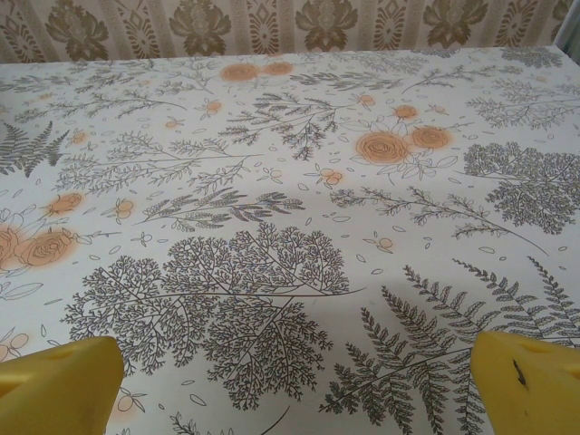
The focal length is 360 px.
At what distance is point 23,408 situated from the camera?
61 mm

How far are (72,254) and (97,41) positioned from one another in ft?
1.011

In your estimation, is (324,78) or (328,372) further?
(324,78)

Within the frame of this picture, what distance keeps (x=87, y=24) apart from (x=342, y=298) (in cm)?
41.7

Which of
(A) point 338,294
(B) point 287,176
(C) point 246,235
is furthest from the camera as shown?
(B) point 287,176

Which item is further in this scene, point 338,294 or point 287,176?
point 287,176

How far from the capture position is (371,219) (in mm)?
225

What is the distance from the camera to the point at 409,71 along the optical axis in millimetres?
352

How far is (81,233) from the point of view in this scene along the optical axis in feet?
0.746

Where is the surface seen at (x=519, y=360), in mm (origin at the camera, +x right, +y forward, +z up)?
(49, 76, -31)

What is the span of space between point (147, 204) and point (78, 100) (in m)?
0.179

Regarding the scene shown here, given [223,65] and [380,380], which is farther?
[223,65]

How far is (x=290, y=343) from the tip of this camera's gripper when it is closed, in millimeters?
85

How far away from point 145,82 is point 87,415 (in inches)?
13.73

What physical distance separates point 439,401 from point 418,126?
0.687 ft

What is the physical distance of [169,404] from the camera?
15.8cm

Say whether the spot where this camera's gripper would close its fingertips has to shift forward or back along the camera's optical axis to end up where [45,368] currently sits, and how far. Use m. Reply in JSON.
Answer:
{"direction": "back", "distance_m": 0.021}

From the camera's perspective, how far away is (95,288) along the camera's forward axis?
19.9cm

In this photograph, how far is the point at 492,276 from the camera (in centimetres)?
19.4

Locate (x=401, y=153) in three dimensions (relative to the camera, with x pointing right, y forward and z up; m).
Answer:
(0.082, 0.267, 0.048)

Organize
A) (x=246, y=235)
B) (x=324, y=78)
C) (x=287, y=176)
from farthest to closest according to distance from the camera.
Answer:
1. (x=324, y=78)
2. (x=287, y=176)
3. (x=246, y=235)

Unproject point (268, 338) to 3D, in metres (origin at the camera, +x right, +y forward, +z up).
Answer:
(-0.012, 0.177, -0.061)

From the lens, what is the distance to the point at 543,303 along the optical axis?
7.18 inches

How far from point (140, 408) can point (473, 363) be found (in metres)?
0.141

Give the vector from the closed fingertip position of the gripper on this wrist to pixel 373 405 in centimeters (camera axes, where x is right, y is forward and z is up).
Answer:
(3.4, 6.1, -4.7)

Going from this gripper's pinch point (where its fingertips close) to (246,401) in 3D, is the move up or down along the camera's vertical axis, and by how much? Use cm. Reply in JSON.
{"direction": "down", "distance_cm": 4.7}

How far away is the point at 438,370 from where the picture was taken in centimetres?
16.3
